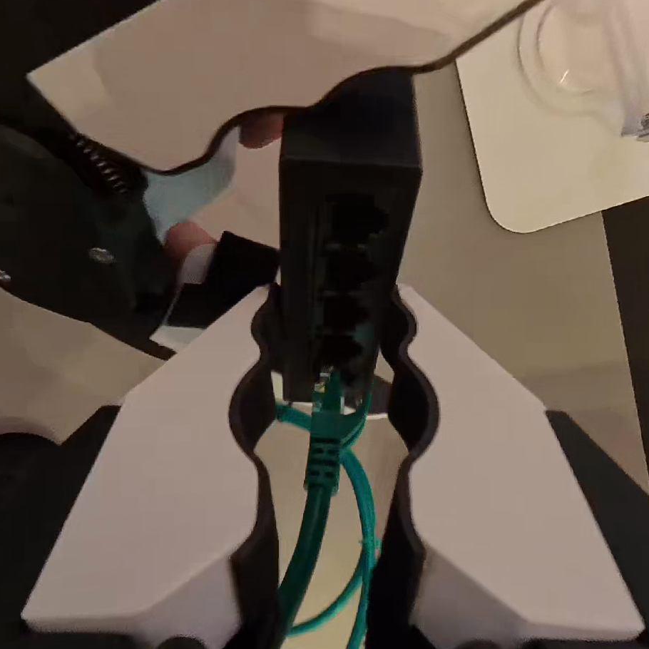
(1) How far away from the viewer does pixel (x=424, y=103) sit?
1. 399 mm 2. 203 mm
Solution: 1. 399 mm
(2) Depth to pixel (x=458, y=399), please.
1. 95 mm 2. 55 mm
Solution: 1. 95 mm
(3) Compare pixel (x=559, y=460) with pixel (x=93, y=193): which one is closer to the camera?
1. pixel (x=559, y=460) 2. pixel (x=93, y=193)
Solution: 1. pixel (x=559, y=460)
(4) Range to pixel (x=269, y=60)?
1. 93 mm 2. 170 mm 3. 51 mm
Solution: 1. 93 mm
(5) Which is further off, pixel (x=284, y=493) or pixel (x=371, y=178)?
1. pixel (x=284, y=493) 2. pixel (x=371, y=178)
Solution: 1. pixel (x=284, y=493)
